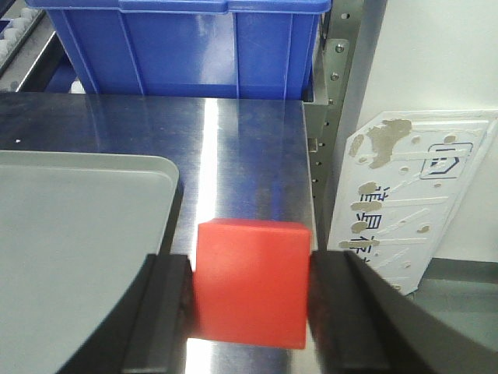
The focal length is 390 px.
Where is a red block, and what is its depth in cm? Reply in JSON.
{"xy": [250, 265], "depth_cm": 10.8}
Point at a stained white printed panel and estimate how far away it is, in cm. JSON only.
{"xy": [405, 202], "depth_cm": 95.2}
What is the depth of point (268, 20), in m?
0.472
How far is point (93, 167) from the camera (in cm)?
42.2
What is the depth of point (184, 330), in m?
0.095
